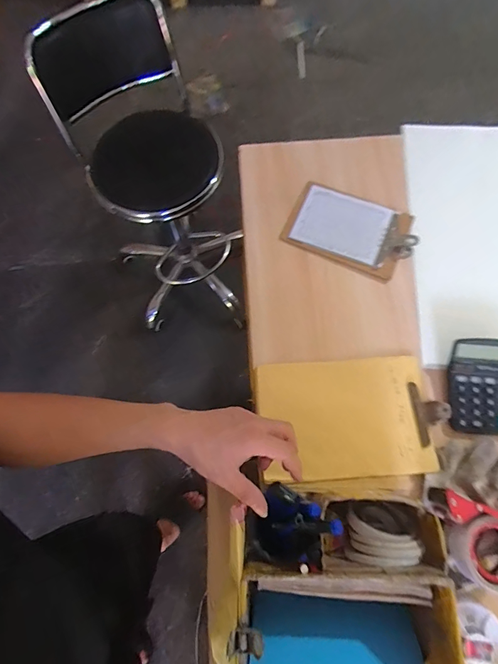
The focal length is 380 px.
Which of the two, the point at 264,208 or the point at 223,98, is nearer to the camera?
the point at 264,208

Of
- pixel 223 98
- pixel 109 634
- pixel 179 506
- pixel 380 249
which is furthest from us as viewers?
pixel 223 98

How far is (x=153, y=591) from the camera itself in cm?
122.5

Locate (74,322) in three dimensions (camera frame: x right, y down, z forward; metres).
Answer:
(-0.700, -0.037, 1.533)

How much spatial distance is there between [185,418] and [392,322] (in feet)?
1.33

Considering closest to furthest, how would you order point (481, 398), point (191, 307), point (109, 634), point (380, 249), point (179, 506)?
1. point (109, 634)
2. point (481, 398)
3. point (380, 249)
4. point (179, 506)
5. point (191, 307)

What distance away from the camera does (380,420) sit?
23.21 inches

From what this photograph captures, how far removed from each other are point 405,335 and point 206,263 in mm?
963

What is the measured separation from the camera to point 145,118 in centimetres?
108.2

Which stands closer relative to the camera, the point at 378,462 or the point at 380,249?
the point at 378,462

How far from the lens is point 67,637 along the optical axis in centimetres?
45.1

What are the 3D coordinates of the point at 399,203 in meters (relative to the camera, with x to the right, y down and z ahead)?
(0.290, -0.249, 0.736)

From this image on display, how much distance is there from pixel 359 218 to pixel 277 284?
20.3 cm

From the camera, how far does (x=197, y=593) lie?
47.82 inches

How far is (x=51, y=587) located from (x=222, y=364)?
3.493 ft

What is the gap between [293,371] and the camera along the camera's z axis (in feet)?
2.03

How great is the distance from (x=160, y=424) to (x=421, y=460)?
1.281ft

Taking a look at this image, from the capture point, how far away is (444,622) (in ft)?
1.31

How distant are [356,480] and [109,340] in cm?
117.6

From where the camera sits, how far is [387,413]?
0.59 m

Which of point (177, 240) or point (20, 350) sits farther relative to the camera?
point (20, 350)

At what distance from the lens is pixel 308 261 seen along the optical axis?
695 millimetres

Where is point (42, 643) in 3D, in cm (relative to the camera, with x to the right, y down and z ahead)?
(-23.4, 35.3, 43.2)
